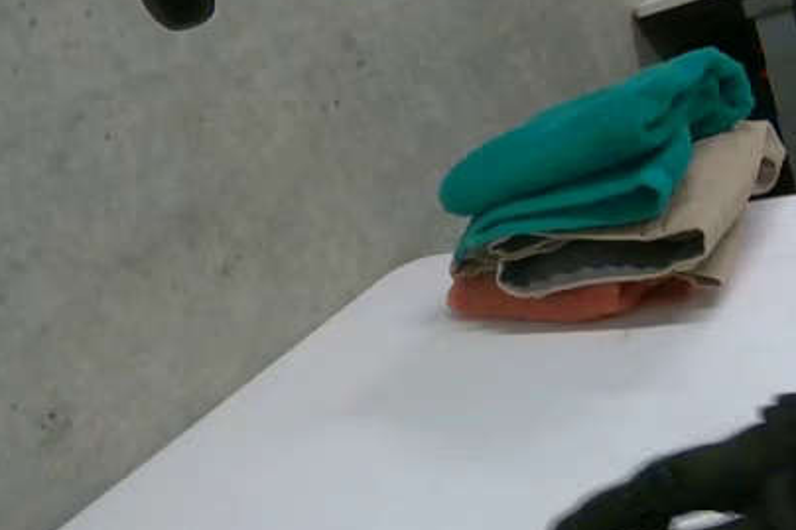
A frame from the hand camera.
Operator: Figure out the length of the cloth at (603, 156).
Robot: Roughly 23.1 cm
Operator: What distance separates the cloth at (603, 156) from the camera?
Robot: Roughly 53.0 cm
